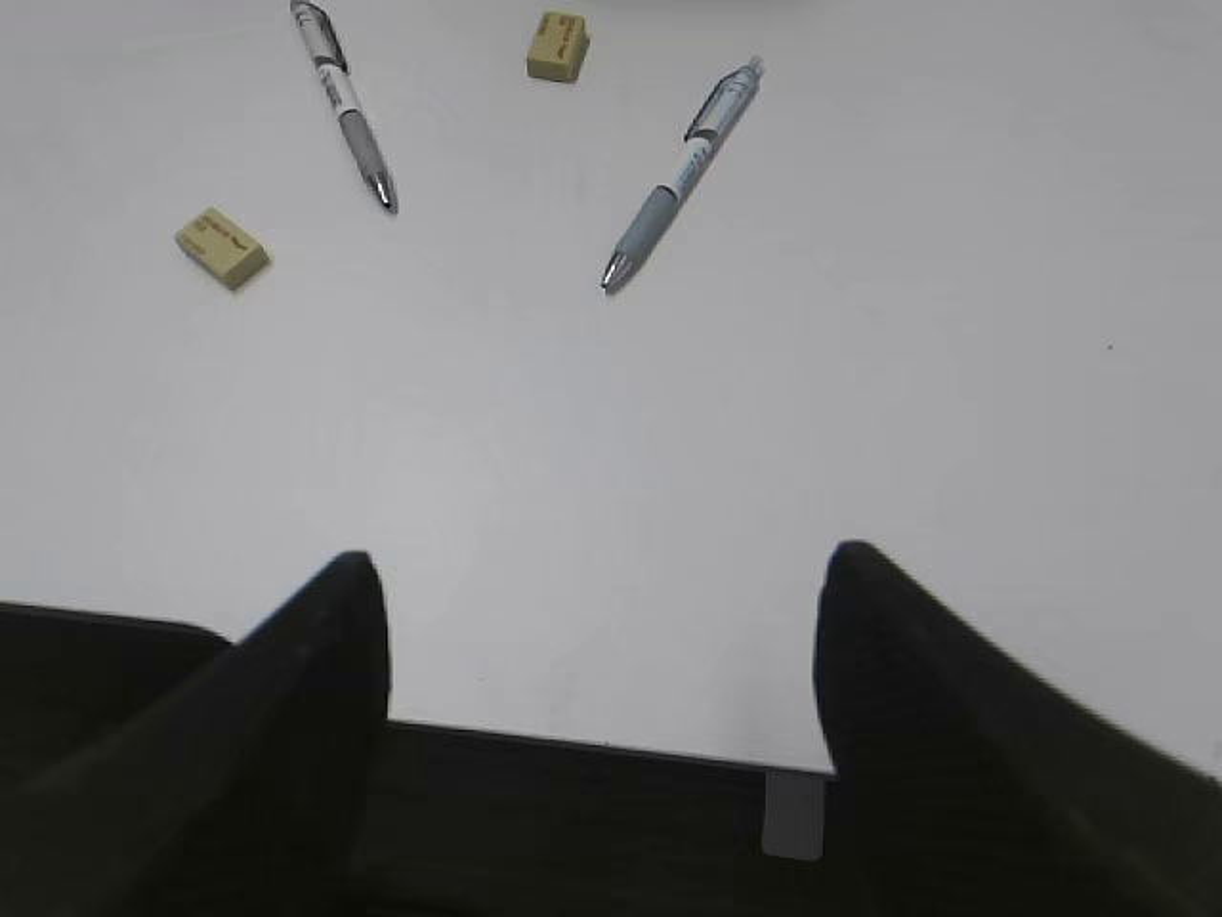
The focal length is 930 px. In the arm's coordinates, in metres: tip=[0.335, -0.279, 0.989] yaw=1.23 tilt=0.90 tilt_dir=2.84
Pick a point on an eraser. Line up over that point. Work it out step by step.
Eraser: at (214, 239)
Where the gripper would land: (631, 799)
Offset right in the picture ≈ -0.165 m
Offset up in the picture ≈ 0.215 m
Picture right, in the arm's axes = (cos(yaw), sin(yaw)) = (cos(1.23), sin(1.23)) = (0.334, 0.942)
Picture up, in the arm's axes = (-sin(yaw), cos(yaw)) = (-0.942, 0.334)
Move = offset right · picture right + offset up · picture up = -0.165 · (0.334, 0.942) + 0.215 · (-0.942, 0.334) = (-0.258, -0.084) m
New position = tip + move = (0.335, -0.279) + (-0.258, -0.084) = (0.077, -0.363) m
Distance to move = √((-0.258)² + (-0.084)²) = 0.271 m
Lined up before the move (within 0.02 m)? 0.271 ≥ 0.02, so no
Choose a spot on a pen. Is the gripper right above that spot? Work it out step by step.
Pen: at (736, 90)
Where the gripper would land: (631, 799)
Offset right in the picture ≈ 0.056 m
Offset up in the picture ≈ 0.295 m
Picture right, in the arm's axes = (cos(yaw), sin(yaw)) = (cos(1.23), sin(1.23)) = (0.334, 0.942)
Picture up, in the arm's axes = (-sin(yaw), cos(yaw)) = (-0.942, 0.334)
Move = offset right · picture right + offset up · picture up = 0.056 · (0.334, 0.942) + 0.295 · (-0.942, 0.334) = (-0.259, 0.151) m
New position = tip + move = (0.335, -0.279) + (-0.259, 0.151) = (0.076, -0.128) m
Distance to move = √((-0.259)² + 0.151²) = 0.300 m
Lined up (within 0.02 m)? 0.300 ≥ 0.02, so no
